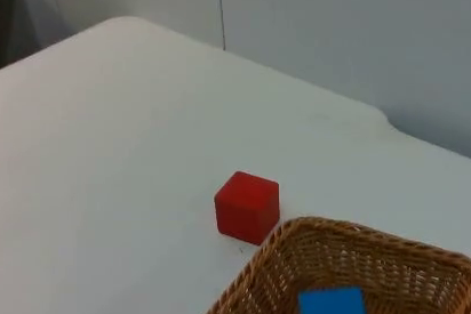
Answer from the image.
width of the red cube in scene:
0.07 metres
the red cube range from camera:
0.67 metres
